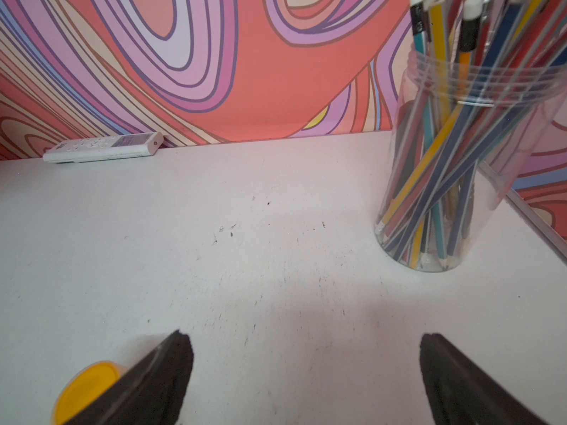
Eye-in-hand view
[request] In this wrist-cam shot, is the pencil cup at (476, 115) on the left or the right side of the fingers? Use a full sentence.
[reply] Compared with the jaws, the pencil cup at (476, 115) is off to the right.
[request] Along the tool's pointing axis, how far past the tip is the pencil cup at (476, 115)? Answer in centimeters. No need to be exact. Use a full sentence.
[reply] For the fingertips to be even with the pencil cup at (476, 115), the arm must advance 7 centimeters.
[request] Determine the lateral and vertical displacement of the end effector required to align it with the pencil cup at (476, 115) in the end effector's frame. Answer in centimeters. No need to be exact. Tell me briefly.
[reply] You'd move 9 centimeters to the right and 7 centimeters up.
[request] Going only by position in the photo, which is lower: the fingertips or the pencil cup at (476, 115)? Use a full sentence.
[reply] The fingertips are lower in the photo.
